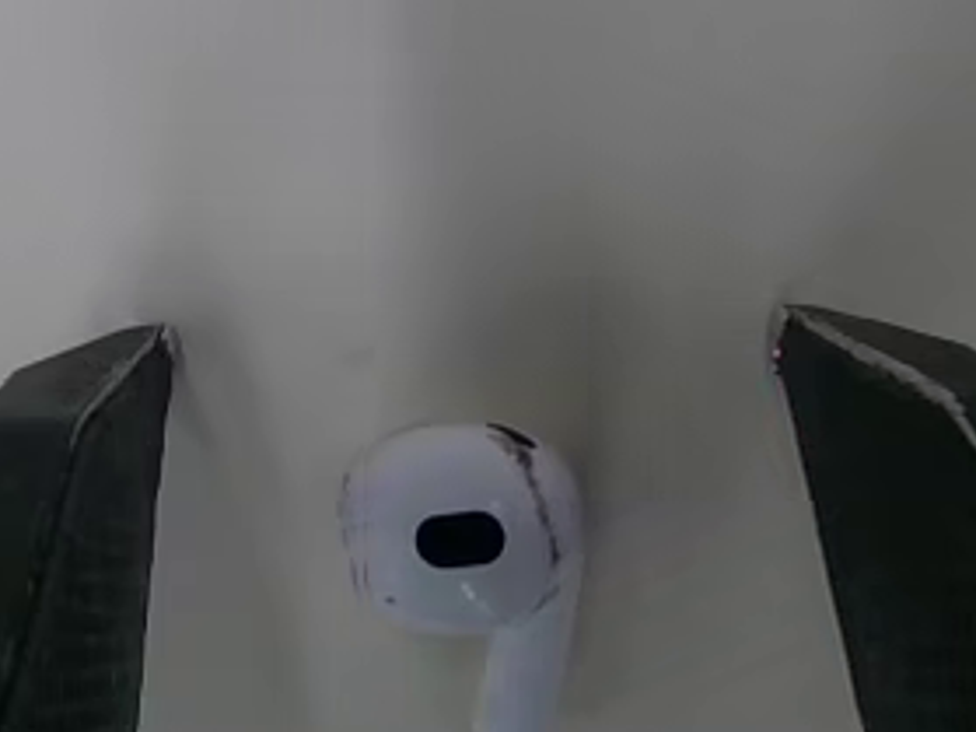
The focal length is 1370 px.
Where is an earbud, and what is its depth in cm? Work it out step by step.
Pixel: (460, 516)
Edges: (367, 605), (576, 593)
Size in the image = √((576 - 367)² + (605 - 593)²) = 209 px
True size ≈ 1.6 cm
Depth = focal length · true size / size in the image = 1370 · 1.6 / 209 = 10.5 cm
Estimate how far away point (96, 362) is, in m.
0.089
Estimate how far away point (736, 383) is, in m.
0.102
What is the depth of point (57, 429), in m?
0.077
